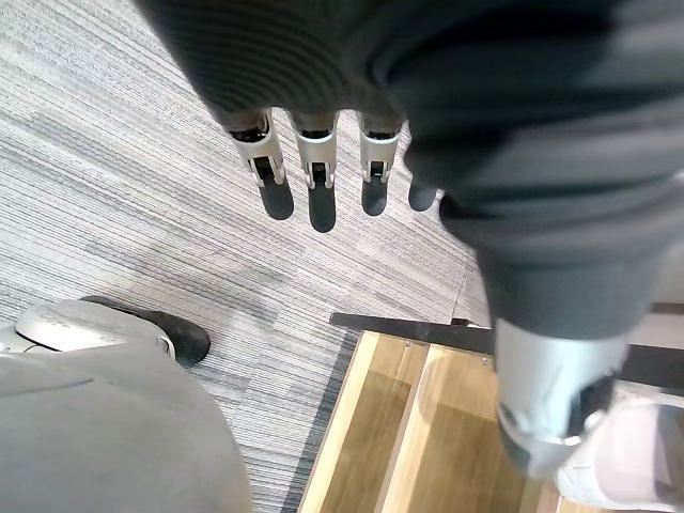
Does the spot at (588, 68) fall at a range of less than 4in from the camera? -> yes
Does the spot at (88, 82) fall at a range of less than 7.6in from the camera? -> no
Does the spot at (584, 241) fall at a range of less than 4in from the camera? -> yes
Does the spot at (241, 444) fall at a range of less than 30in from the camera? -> yes
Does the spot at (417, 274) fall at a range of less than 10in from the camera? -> no
